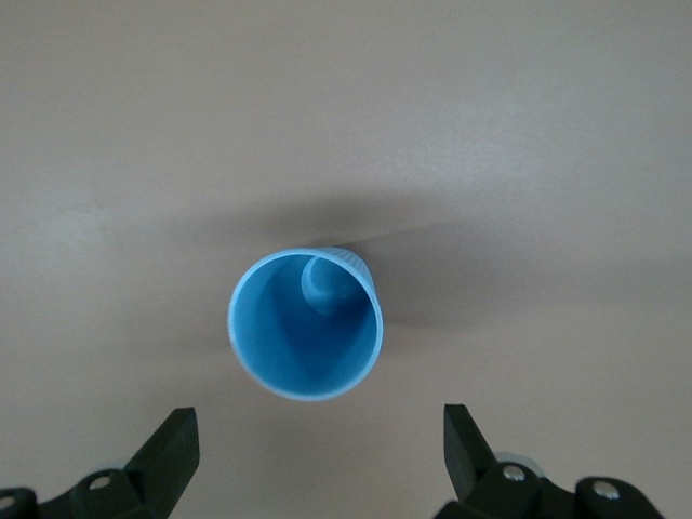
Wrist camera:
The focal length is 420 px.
- the blue cup at (x=306, y=324) along-axis offset from the fingertips: 15.0 centimetres
- the blue cup at (x=306, y=324) lateral displacement relative to the gripper: left by 1.9 centimetres
